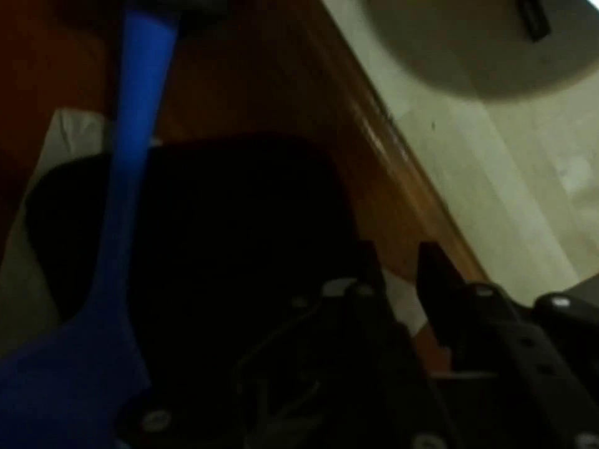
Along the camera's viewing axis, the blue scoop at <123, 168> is 8.1 inches out.
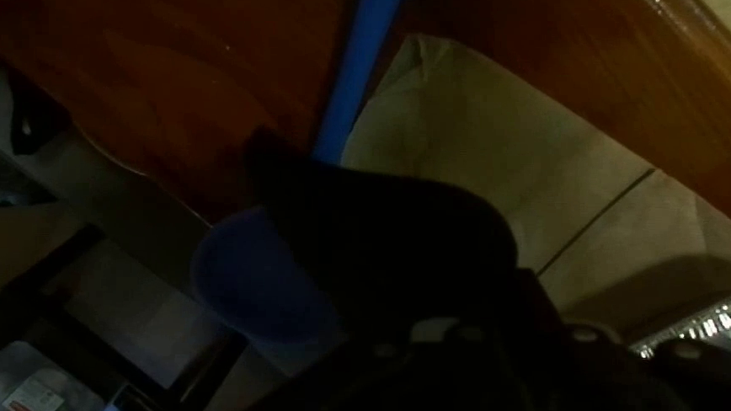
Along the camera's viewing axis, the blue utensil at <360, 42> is 11.4 inches out.
